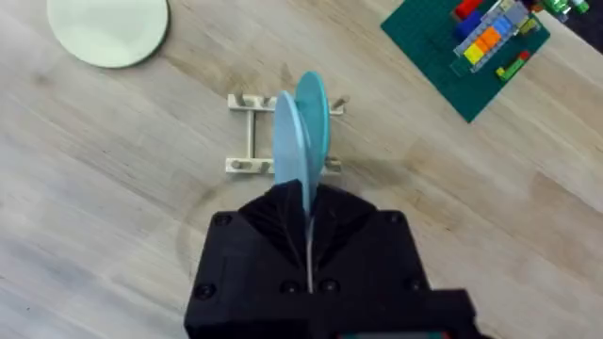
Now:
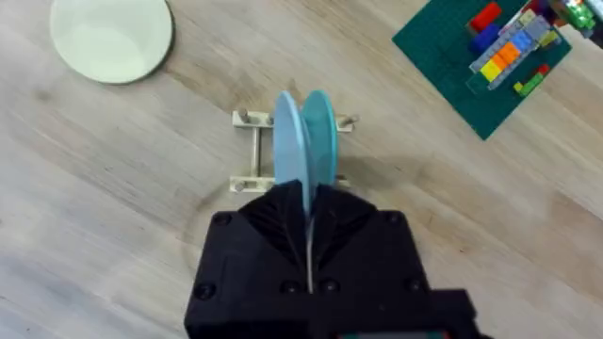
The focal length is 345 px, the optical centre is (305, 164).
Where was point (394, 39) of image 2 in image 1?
[382, 25]
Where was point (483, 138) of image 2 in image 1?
[468, 122]
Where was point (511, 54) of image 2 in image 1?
[492, 38]
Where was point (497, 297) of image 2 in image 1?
[482, 272]
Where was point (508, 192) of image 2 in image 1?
[492, 173]
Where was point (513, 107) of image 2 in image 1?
[495, 92]
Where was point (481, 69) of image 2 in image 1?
[465, 52]
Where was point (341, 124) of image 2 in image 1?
[333, 107]
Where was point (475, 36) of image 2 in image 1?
[459, 23]
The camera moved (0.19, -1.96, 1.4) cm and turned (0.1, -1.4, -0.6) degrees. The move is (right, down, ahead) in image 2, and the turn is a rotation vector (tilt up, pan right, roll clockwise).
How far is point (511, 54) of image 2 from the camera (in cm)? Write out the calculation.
In image 1: (492, 38)
Lens distortion: small
Corrected for the turn = (492, 38) rotated by (-0.1, 1.4, 0.6) degrees = (504, 39)
Parallax in y = 39 − 54 = -15 px
Pixels from centre = 39 − 164 = -125 px
Depth = (focal length × move down − pixels from centre × move ahead) / parallax = (345 × (-1.96) − (-125) × 1.4) / (-15) = (-676.2 − (-175)) / (-15) = -501.2 / (-15) = 33.4 cm
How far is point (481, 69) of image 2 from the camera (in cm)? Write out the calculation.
In image 1: (465, 52)
Lens distortion: small
Corrected for the turn = (465, 52) rotated by (-0.1, 1.4, 0.6) degrees = (476, 53)
Parallax in y = 53 − 69 = -16 px
Pixels from centre = 53 − 164 = -111 px
Depth = (focal length × move down − pixels from centre × move ahead) / parallax = (345 × (-1.96) − (-111) × 1.4) / (-16) = (-676.2 − (-155.4)) / (-16) = -520.8 / (-16) = 32.5 cm
